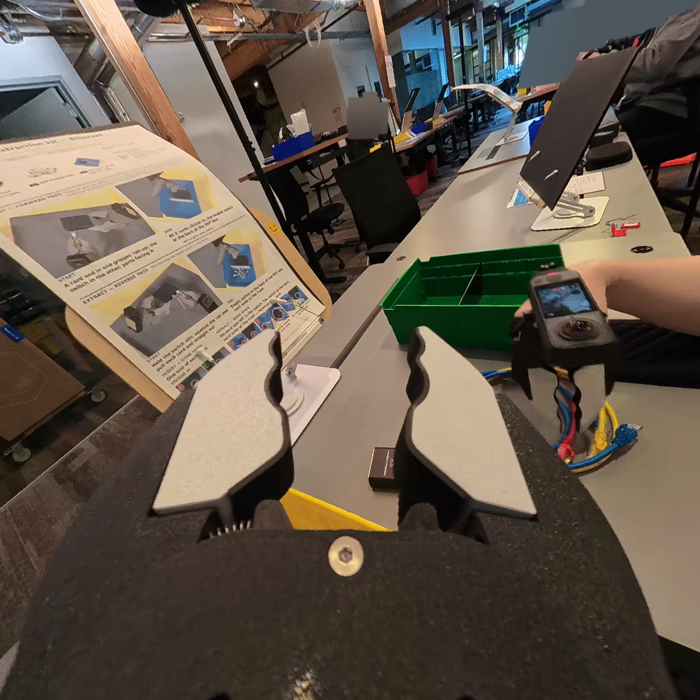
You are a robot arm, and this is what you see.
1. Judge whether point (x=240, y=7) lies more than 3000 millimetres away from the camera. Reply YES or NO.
YES
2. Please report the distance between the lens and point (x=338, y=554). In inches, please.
2.0
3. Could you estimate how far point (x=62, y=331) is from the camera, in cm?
291.9
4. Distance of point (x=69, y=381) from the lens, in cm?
232.8
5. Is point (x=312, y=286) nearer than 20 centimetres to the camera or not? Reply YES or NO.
NO
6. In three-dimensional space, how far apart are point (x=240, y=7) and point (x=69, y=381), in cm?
559.9
